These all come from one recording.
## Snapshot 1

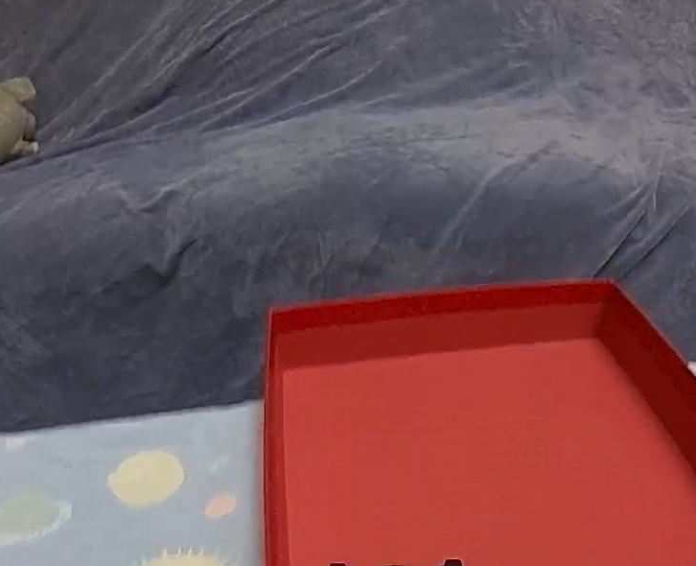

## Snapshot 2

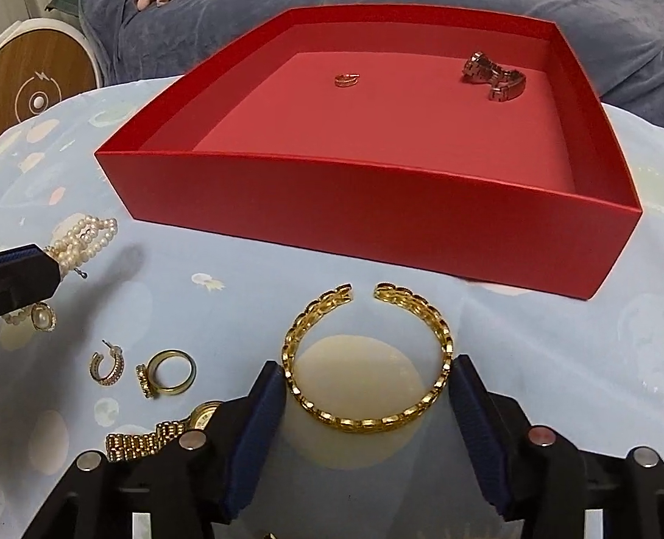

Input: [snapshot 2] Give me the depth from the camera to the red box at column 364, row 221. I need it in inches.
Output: 5 in
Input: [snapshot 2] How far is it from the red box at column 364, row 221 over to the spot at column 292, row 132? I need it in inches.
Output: 5 in
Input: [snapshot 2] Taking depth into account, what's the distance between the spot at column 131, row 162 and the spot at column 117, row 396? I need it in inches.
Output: 4 in
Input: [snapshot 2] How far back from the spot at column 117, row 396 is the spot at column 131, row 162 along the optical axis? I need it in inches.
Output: 1 in
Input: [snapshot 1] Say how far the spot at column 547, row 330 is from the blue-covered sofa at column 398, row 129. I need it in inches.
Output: 23 in
